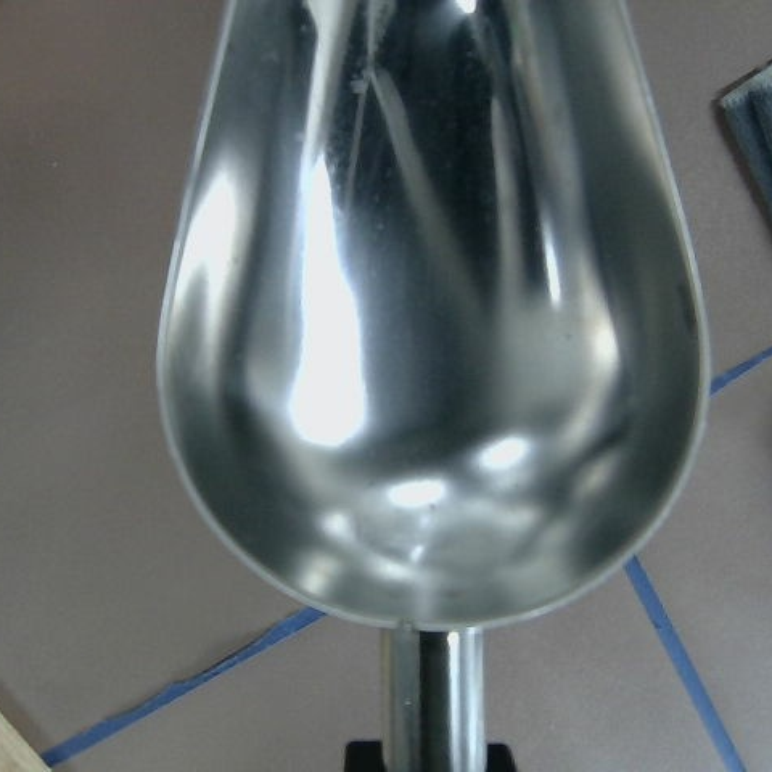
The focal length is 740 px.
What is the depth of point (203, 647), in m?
0.407
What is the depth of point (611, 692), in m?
0.437
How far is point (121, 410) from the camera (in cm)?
38.4
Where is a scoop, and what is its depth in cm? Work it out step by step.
Position in the image: (433, 361)
Opposite edges: (160, 386), (705, 386)
Size in pixels = 705 - 160 = 545 px
True size ≈ 11.5 cm
Distance from the camera = focal length · true size / size in pixels = 740 · 11.5 / 545 = 15.6 cm
